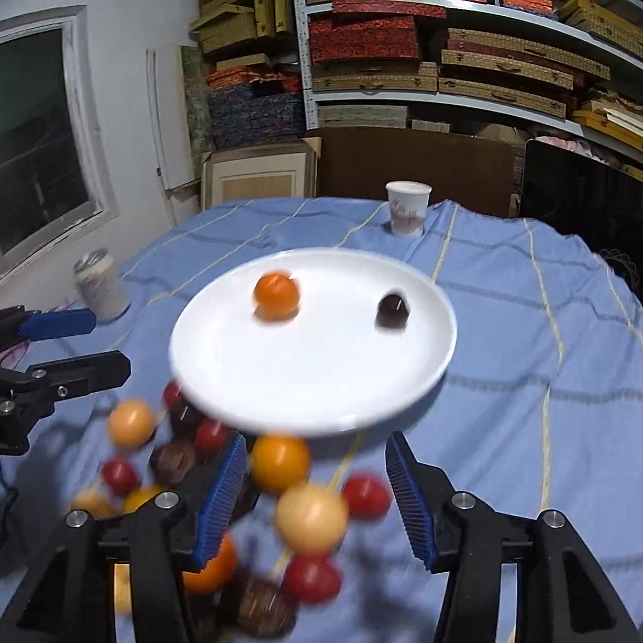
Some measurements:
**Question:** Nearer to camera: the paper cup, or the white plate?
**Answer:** white plate

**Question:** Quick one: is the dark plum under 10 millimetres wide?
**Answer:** no

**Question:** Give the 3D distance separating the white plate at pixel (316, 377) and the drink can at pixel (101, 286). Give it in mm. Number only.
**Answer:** 306

